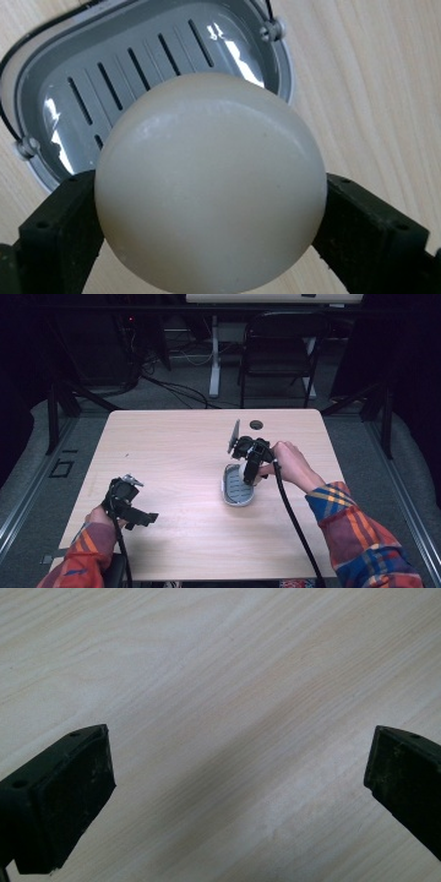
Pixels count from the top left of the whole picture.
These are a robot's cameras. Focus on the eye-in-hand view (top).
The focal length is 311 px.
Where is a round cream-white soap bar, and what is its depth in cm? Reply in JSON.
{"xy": [209, 183], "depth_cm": 7.7}
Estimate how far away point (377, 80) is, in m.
0.199
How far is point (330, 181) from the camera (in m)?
0.089
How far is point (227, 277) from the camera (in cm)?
8.6
